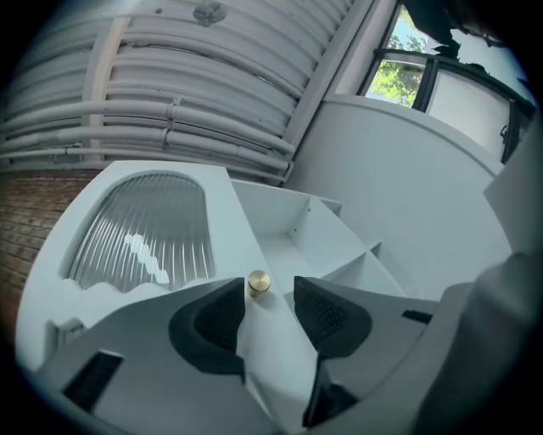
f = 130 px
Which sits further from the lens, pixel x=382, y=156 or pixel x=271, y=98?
pixel x=271, y=98

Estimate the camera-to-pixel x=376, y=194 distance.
724 millimetres

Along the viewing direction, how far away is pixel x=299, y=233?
642 millimetres

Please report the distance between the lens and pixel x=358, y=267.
398 millimetres

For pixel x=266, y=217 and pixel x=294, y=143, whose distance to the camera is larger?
pixel x=294, y=143

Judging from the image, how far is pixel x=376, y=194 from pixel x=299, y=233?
616 millimetres

